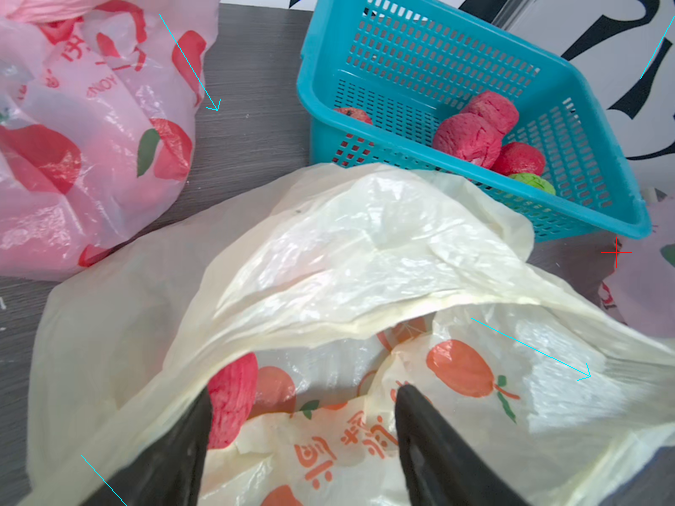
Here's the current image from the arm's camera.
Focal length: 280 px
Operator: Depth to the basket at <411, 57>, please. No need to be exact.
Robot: 39 cm
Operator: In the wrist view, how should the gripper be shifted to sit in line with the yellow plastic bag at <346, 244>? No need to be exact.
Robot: Right by 2 cm, then up by 4 cm
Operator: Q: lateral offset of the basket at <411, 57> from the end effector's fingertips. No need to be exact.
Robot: Right by 16 cm
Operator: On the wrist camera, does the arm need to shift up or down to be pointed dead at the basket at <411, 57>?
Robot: Up
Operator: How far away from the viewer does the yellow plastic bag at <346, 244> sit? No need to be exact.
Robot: 12 cm
